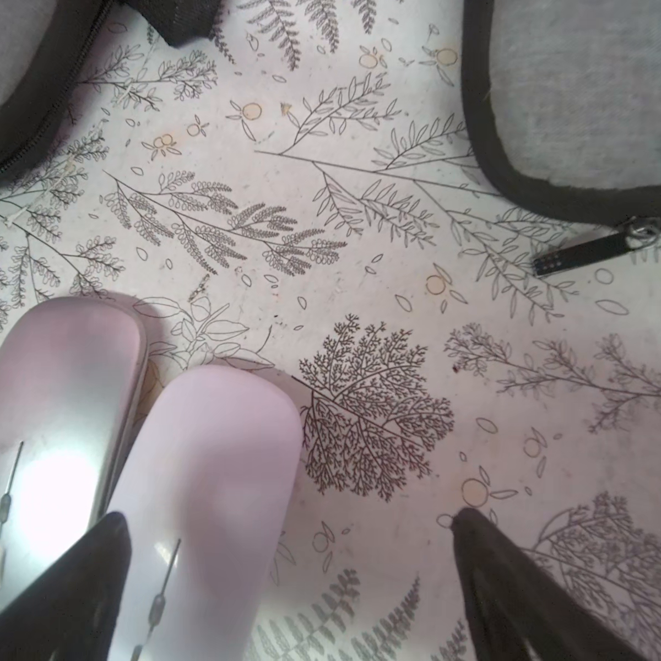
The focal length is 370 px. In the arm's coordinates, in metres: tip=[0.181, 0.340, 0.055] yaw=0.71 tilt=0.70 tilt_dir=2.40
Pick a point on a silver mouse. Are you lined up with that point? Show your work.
Silver mouse: at (44, 446)
Going straight down, the gripper lands at: (304, 502)
Offset right in the picture ~ -0.090 m
Offset up in the picture ~ 0.018 m
Picture right, in the arm's axes = (cos(yaw), sin(yaw)) = (cos(0.71), sin(0.71)) = (0.758, 0.652)
Picture up, in the arm's axes = (-sin(yaw), cos(yaw)) = (-0.652, 0.758)
Move = offset right * picture right + offset up * picture up = -0.090 * (0.758, 0.652) + 0.018 * (-0.652, 0.758) = (-0.080, -0.045) m
Goal = tip + move = (0.181, 0.340) + (-0.080, -0.045) = (0.101, 0.295) m
Distance to move = sqrt((-0.080)**2 + (-0.045)**2) = 0.092 m
Lined up (within 0.02 m)? 0.092 >= 0.02, so no
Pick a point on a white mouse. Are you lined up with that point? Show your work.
White mouse: at (202, 492)
Going straight down, the gripper lands at: (304, 502)
Offset right in the picture ~ -0.032 m
Offset up in the picture ~ 0.006 m
Picture right, in the arm's axes = (cos(yaw), sin(yaw)) = (cos(0.71), sin(0.71)) = (0.758, 0.652)
Picture up, in the arm's axes = (-sin(yaw), cos(yaw)) = (-0.652, 0.758)
Move = offset right * picture right + offset up * picture up = -0.032 * (0.758, 0.652) + 0.006 * (-0.652, 0.758) = (-0.028, -0.016) m
Goal = tip + move = (0.181, 0.340) + (-0.028, -0.016) = (0.153, 0.324) m
Distance to move = sqrt((-0.028)**2 + (-0.016)**2) = 0.032 m
Lined up (within 0.02 m)? 0.032 >= 0.02, so no
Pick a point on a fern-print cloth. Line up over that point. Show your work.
Fern-print cloth: at (258, 187)
Going straight down, the gripper lands at: (304, 502)
Offset right in the picture ~ -0.020 m
Offset up in the picture ~ 0.120 m
Picture right, in the arm's axes = (cos(yaw), sin(yaw)) = (cos(0.71), sin(0.71)) = (0.758, 0.652)
Picture up, in the arm's axes = (-sin(yaw), cos(yaw)) = (-0.652, 0.758)
Move = offset right * picture right + offset up * picture up = -0.020 * (0.758, 0.652) + 0.120 * (-0.652, 0.758) = (-0.093, 0.078) m
Goal = tip + move = (0.181, 0.340) + (-0.093, 0.078) = (0.088, 0.418) m
Distance to move = sqrt((-0.093)**2 + 0.078**2) = 0.121 m
Lined up to begin with (within 0.02 m)? 0.121 >= 0.02, so no
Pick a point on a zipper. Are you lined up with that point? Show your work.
Zipper: at (639, 230)
Going straight down, the gripper lands at: (304, 502)
Offset right in the picture ~ 0.115 m
Offset up in the picture ~ 0.086 m
Picture right, in the arm's axes = (cos(yaw), sin(yaw)) = (cos(0.71), sin(0.71)) = (0.758, 0.652)
Picture up, in the arm's axes = (-sin(yaw), cos(yaw)) = (-0.652, 0.758)
Move = offset right * picture right + offset up * picture up = 0.115 * (0.758, 0.652) + 0.086 * (-0.652, 0.758) = (0.031, 0.140) m
Goal = tip + move = (0.181, 0.340) + (0.031, 0.140) = (0.212, 0.480) m
Distance to move = sqrt(0.031**2 + 0.140**2) = 0.143 m
Lined up (within 0.02 m)? 0.143 >= 0.02, so no
